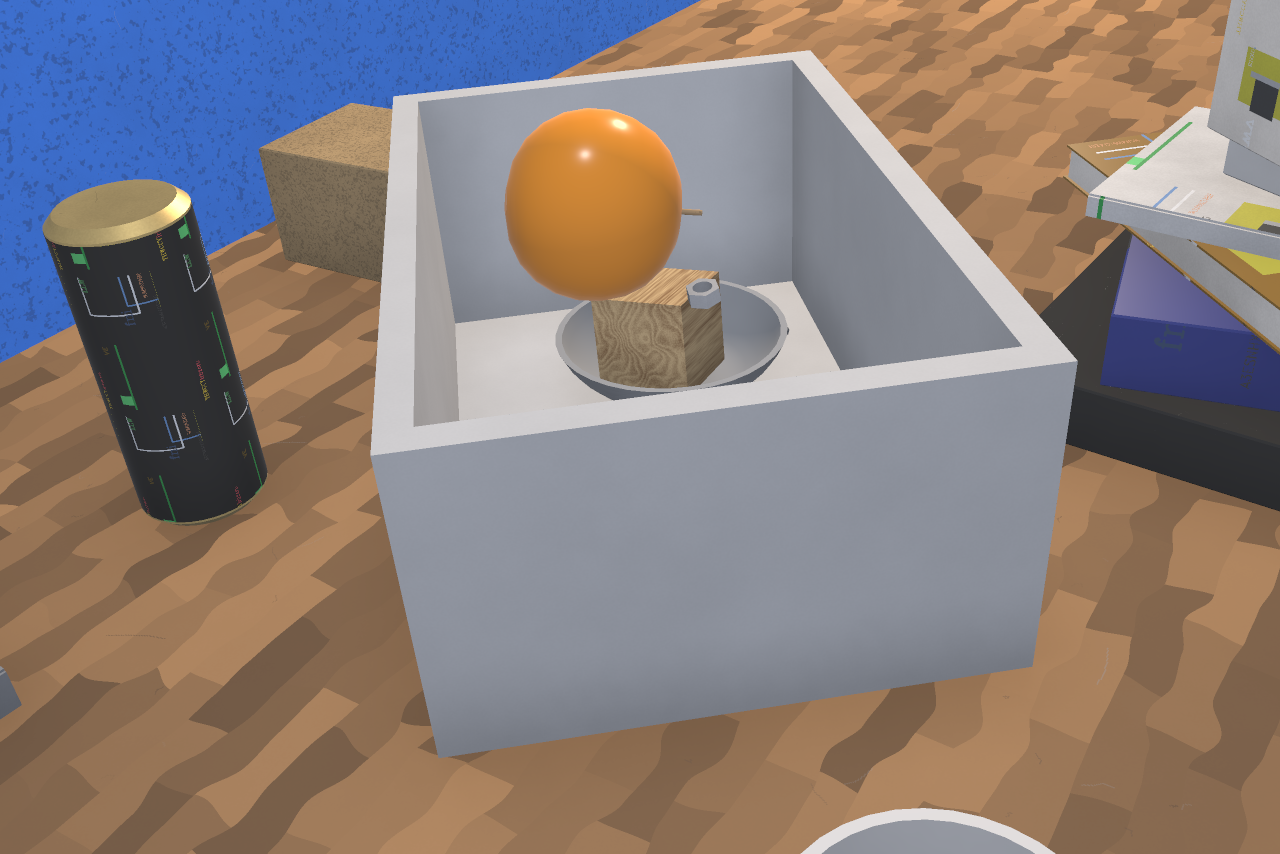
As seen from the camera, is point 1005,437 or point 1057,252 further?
point 1057,252

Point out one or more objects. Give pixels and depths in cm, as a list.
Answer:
- block (659,334): 53.8 cm

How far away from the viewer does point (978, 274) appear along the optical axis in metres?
0.41

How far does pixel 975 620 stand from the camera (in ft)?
1.34

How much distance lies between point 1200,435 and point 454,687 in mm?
301

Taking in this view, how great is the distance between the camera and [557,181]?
49.2 centimetres

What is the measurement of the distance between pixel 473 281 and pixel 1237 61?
0.35m

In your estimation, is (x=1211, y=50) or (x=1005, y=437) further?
(x=1211, y=50)

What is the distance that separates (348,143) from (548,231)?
0.787 feet

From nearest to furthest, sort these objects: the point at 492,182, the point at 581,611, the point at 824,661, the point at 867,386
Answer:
the point at 867,386 → the point at 581,611 → the point at 824,661 → the point at 492,182

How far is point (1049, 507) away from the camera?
386 mm

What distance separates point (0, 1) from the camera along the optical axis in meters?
0.82

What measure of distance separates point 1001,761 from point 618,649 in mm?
124

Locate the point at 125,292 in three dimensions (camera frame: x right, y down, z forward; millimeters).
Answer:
(-187, -49, 457)

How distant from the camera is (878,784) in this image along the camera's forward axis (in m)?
0.39

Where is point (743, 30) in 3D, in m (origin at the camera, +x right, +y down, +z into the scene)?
(0.086, -0.328, 1.042)

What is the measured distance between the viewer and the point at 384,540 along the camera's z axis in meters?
0.51

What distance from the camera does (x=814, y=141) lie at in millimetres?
575
